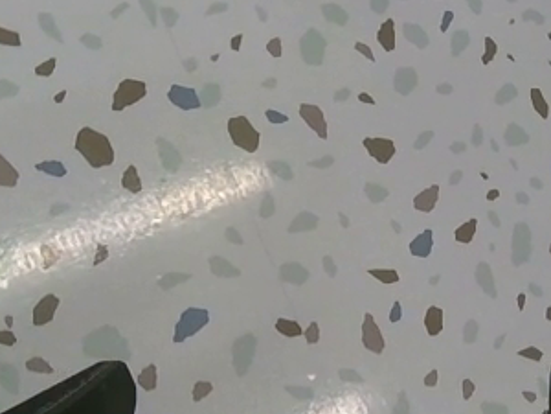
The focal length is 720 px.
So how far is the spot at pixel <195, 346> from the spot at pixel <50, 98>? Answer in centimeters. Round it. 13
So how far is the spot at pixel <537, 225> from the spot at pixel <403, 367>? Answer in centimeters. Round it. 13
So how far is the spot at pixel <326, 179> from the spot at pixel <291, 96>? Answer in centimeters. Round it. 5
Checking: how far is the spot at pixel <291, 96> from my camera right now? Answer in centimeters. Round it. 38
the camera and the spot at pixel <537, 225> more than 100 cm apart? No.
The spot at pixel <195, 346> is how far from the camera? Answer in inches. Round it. 13
